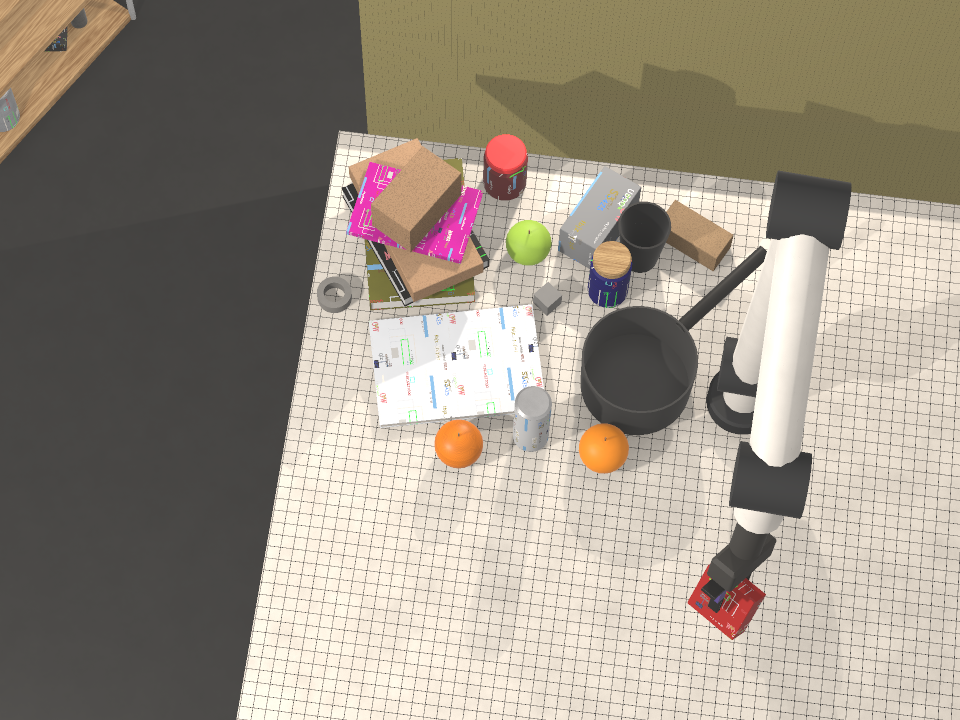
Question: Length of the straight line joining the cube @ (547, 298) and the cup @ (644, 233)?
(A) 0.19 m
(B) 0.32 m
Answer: A

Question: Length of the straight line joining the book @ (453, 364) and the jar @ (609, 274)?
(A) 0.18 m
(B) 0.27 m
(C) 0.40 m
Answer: B

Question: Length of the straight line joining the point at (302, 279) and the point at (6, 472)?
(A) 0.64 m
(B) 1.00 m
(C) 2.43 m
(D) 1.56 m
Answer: A

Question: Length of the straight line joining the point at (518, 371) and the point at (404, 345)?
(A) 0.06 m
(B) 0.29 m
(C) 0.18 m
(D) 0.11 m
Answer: C

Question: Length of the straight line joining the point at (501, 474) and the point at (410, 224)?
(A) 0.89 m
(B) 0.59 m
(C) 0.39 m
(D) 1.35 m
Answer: C

